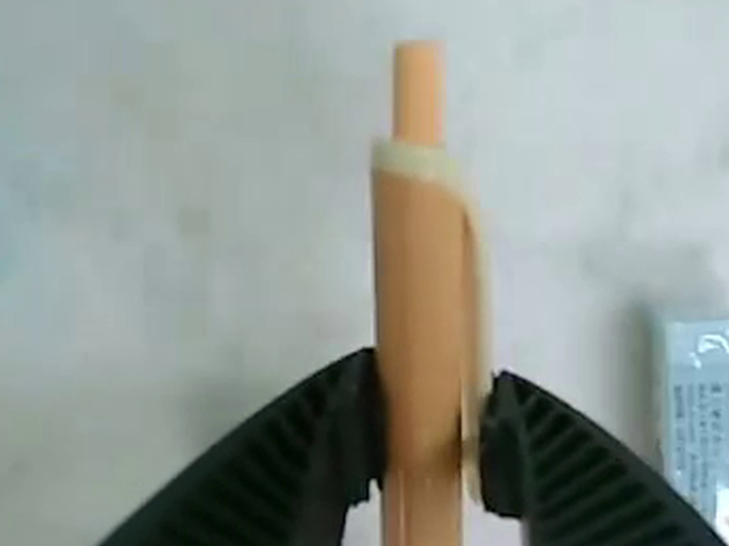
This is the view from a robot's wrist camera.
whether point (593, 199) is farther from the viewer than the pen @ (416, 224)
yes
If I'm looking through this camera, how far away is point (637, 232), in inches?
7.1 inches
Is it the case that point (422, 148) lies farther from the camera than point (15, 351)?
no
